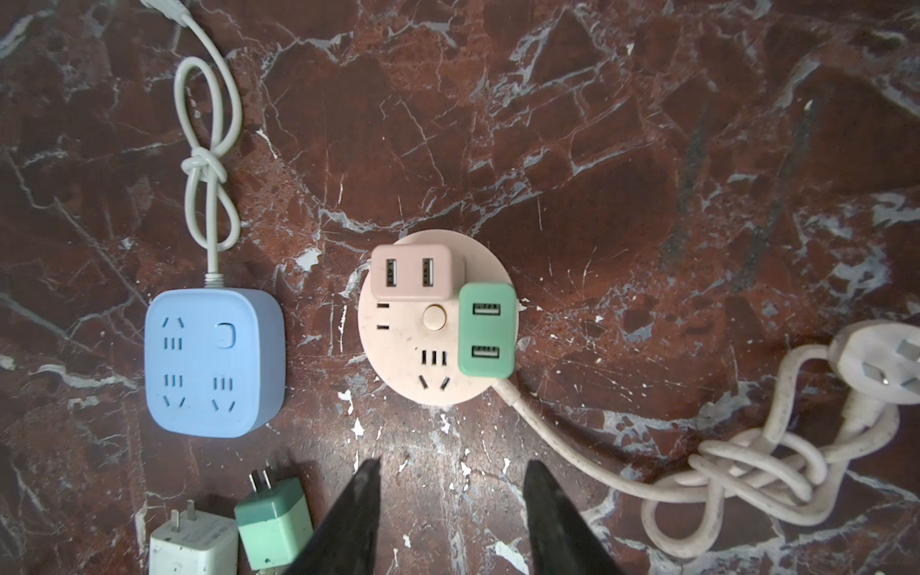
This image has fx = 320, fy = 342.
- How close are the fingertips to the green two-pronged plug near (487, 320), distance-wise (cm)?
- 6.6cm
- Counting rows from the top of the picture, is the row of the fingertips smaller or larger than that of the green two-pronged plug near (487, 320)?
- larger
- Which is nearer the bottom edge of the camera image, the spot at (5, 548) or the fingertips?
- the spot at (5, 548)
